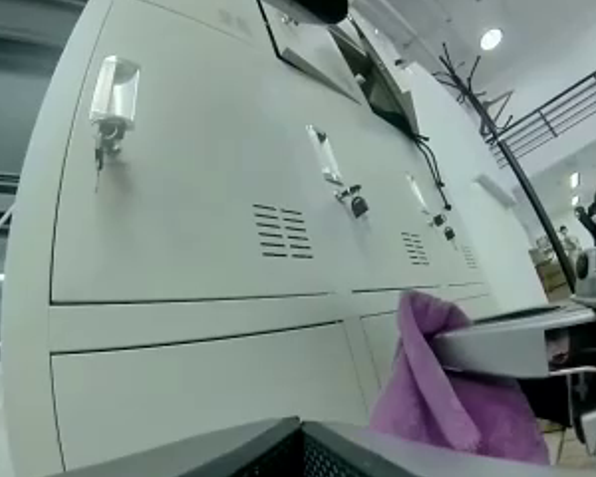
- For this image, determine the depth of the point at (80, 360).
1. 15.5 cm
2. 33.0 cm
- 1
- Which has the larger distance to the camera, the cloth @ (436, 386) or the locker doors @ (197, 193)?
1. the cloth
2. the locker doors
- 2
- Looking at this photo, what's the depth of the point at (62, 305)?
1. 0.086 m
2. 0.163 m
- 2
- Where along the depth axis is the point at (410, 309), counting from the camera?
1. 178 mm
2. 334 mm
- 1
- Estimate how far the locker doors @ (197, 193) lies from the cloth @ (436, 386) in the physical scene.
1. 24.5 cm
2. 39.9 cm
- 1
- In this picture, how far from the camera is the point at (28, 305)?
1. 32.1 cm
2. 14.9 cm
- 2
